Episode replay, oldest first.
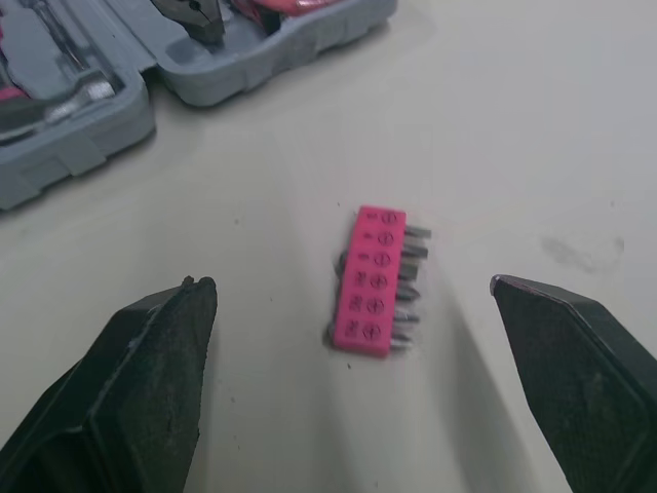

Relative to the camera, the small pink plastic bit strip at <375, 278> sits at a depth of 117 mm.
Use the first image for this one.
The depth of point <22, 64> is 166 mm.
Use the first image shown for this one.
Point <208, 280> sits 99 mm from the camera.
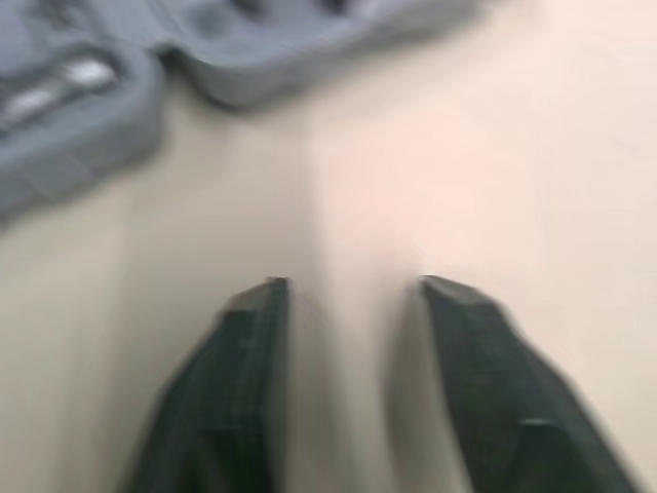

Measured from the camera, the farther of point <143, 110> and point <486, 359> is point <143, 110>.
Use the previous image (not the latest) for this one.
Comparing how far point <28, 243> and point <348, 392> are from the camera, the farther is point <28, 243>.
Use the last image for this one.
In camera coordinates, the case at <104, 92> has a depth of 102 mm.
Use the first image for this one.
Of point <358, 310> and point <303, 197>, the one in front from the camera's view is point <358, 310>.
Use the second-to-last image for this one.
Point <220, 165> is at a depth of 152 mm.
